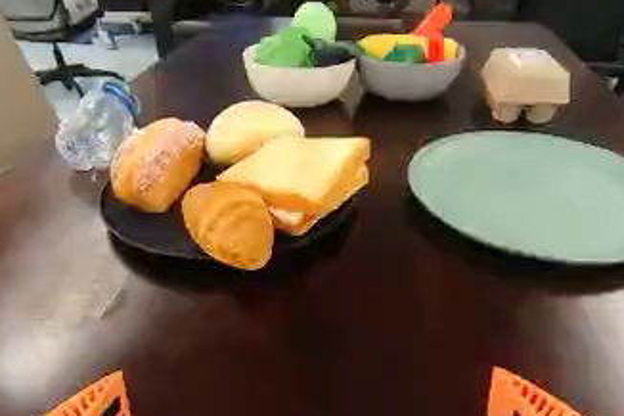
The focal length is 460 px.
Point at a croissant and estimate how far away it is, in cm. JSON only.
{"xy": [228, 229], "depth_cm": 34.3}
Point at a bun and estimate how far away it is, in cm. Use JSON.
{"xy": [249, 129], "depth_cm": 49.1}
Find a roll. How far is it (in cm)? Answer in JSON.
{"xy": [157, 161], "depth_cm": 42.7}
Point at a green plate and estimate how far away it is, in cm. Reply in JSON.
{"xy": [548, 196], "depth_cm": 45.0}
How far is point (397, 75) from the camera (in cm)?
63.6
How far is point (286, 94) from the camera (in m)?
0.64
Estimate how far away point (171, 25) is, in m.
2.38
